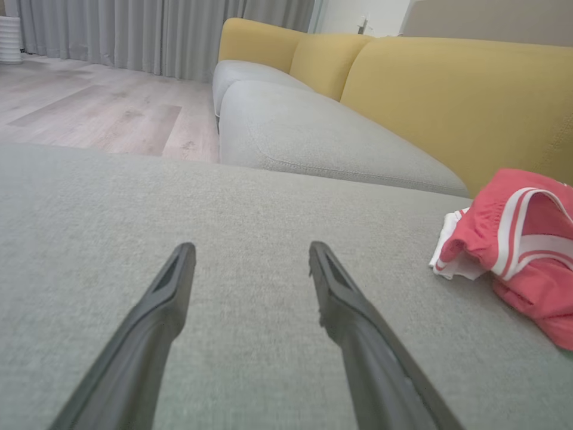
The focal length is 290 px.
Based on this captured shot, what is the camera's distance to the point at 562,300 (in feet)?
0.761

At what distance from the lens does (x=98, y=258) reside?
0.182 meters

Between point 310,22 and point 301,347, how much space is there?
377.6 centimetres

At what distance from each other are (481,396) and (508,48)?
956 mm

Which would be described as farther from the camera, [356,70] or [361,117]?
[356,70]

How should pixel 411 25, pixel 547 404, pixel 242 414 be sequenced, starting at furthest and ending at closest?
pixel 411 25
pixel 547 404
pixel 242 414

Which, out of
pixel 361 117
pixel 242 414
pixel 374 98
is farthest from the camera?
pixel 374 98

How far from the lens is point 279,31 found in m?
2.513

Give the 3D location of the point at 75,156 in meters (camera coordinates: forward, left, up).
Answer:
(0.315, 0.246, 0.070)

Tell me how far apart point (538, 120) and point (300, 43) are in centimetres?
215.8

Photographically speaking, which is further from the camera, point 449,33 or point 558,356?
point 449,33

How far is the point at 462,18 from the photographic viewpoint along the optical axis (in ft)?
4.314

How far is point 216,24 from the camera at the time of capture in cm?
308.0

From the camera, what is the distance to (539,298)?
0.763 ft

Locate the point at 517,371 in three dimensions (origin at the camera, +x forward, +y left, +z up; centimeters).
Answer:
(19.8, -15.1, -10.2)

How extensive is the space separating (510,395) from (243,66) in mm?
2232

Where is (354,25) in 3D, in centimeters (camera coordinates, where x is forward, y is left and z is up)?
(226.8, -49.6, 140.0)

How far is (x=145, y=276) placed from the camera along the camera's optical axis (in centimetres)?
18.1

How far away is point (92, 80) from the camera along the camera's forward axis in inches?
89.08

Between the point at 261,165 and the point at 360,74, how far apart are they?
1083 millimetres

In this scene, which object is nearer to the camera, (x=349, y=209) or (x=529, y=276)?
(x=529, y=276)

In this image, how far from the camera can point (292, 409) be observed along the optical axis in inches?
5.50

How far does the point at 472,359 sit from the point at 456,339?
0.048 feet
